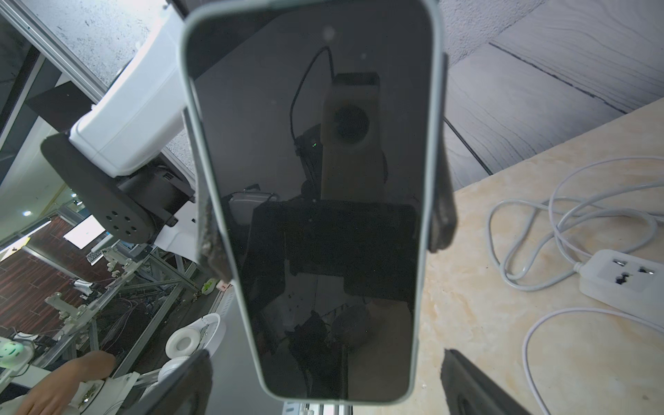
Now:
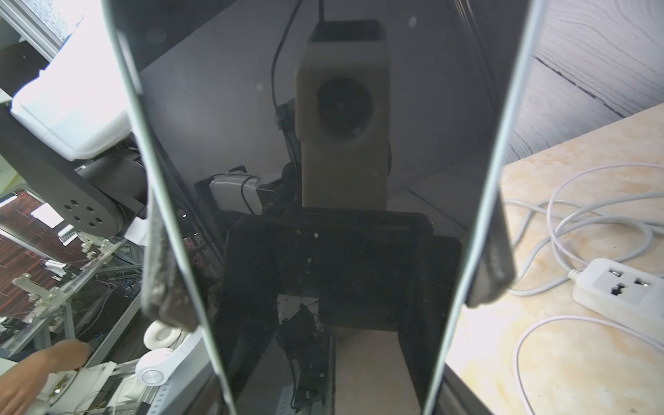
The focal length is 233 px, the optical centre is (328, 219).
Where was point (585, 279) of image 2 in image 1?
[589, 270]
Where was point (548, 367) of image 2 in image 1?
[557, 359]
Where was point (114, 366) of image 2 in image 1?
[137, 376]
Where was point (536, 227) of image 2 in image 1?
[541, 224]
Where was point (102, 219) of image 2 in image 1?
[137, 227]
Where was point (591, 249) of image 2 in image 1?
[597, 242]
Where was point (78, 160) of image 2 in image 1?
[119, 177]
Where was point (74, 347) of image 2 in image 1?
[102, 356]
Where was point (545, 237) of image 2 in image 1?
[549, 232]
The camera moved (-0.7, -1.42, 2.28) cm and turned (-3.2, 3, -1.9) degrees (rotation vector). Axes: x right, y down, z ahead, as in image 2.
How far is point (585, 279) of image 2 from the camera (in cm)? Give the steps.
Match in image 1: (589, 270)
Lens distortion: small
Corrected for the turn = (589, 270) rotated by (3.2, -3, 1.9) degrees = (559, 262)
Shift in x = 559 - 585 = -26 px
Pixels from centre = 559 - 328 = 231 px
Depth = (focal length × move right - pixels from centre × move ahead) / shift = (233 × (-0.7) - 231 × 2.28) / (-26) = (-163.1 - 526.68) / (-26) = -689.78 / (-26) = 26.5 cm
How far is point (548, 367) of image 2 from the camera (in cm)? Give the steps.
Match in image 1: (557, 359)
Lens distortion: small, but non-square pixels can throw off triangulation
Depth ≈ 25.7 cm
